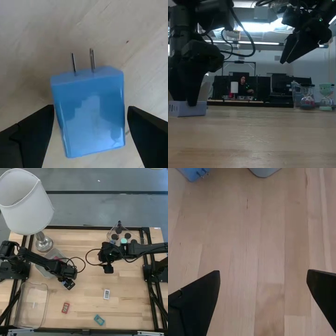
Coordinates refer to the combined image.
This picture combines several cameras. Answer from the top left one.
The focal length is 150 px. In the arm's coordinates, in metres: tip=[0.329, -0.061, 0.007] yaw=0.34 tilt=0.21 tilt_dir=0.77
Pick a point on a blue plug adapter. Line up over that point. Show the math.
Blue plug adapter: pixel (88, 109)
Where the gripper would land: (90, 111)
Error right in the picture ≈ -0.005 m
Error up in the picture ≈ 0.008 m
Picture right, in the arm's axes = (cos(yaw), sin(yaw)) = (cos(0.34), sin(0.34)) = (0.943, 0.333)
Picture up, in the arm's axes = (-sin(yaw), cos(yaw)) = (-0.333, 0.943)
Move = error right × picture right + error up × picture up = -0.005 × (0.943, 0.333) + 0.008 × (-0.333, 0.943) = (-0.007, 0.006) m
New position = tip + move = (0.329, -0.061) + (-0.007, 0.006) = (0.322, -0.055) m
Length of the move = √((-0.007)² + 0.006²) = 0.009 m
Lined up to begin with (within 0.02 m)? 0.009 < 0.02, so yes
